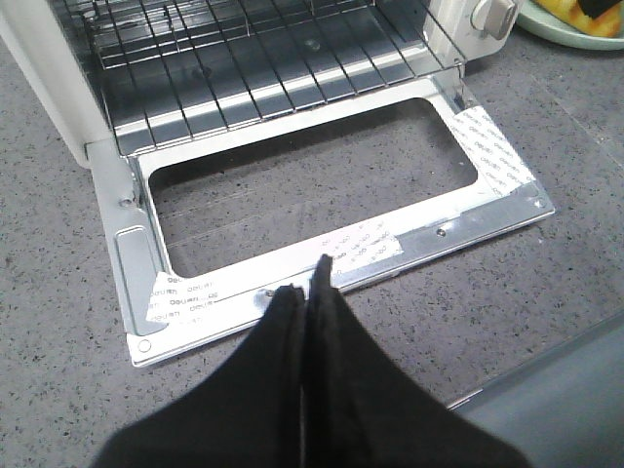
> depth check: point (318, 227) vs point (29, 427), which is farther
point (318, 227)
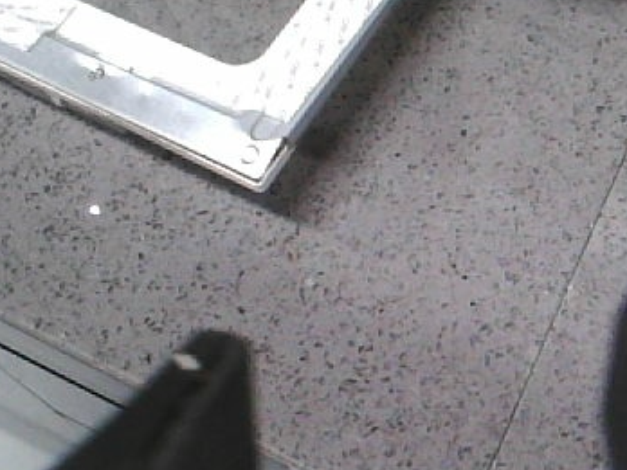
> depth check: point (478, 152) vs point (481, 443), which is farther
point (478, 152)
